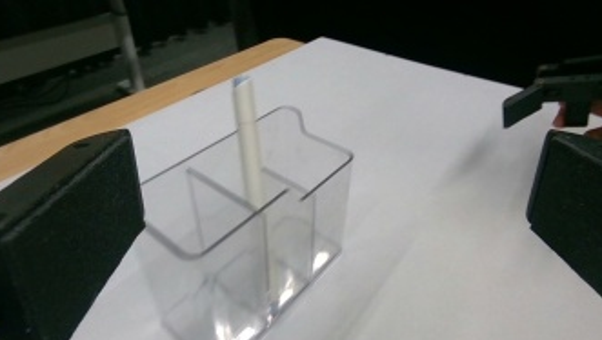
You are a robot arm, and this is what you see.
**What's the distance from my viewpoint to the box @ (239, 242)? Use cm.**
about 18.6 centimeters

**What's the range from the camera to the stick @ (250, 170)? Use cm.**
about 25.2 centimeters

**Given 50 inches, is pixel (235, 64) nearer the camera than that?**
yes

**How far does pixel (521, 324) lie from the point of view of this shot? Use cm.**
about 25.4 centimeters

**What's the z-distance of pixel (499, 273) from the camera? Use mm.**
about 286 millimeters

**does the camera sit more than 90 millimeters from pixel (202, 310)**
yes

